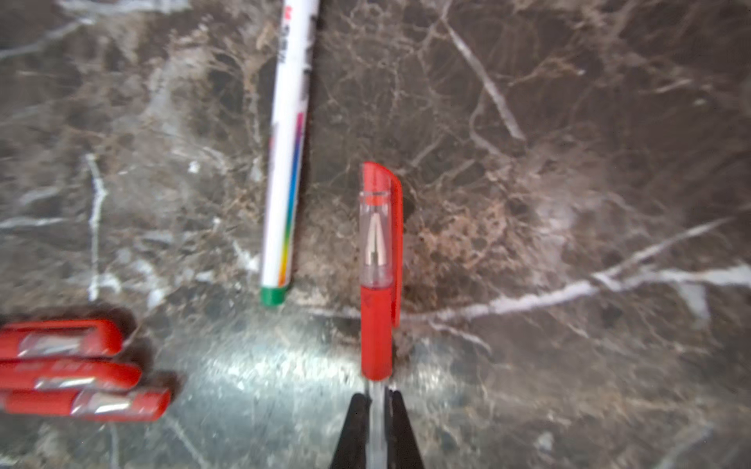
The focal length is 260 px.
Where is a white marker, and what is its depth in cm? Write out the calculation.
Location: (290, 96)
Edge pixels: (269, 150), (301, 153)
Apparent size = sqrt((301 - 269)^2 + (153 - 150)^2) = 32 px
Real size ≈ 1.0 cm
Depth = focal length * real size / apparent size = 260 * 1.0 / 32 = 8.1 cm
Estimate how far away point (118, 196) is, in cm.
10.2
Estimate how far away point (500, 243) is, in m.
0.10
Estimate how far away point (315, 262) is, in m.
0.10
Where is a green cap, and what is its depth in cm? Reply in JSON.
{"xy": [272, 295], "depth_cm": 9.4}
